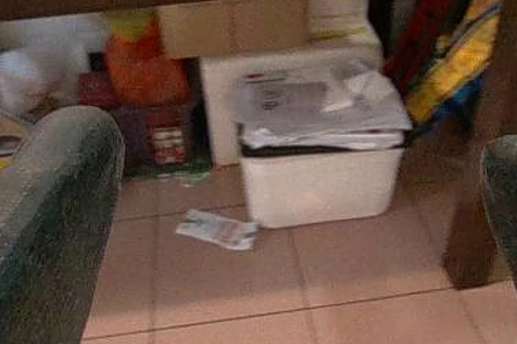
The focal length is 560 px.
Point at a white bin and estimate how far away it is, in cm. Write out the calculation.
Pixel: (299, 189)
Endpoints: (245, 192), (393, 184)
Apparent span = √((393 − 245)² + (192 − 184)²) = 148 px
True span ≈ 28.7 cm
Depth = focal length × true span / apparent span = 560 × 28.7 / 148 = 108.6 cm
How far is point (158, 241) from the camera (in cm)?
111.9
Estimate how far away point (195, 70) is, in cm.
117.8
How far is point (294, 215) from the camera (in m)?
1.110
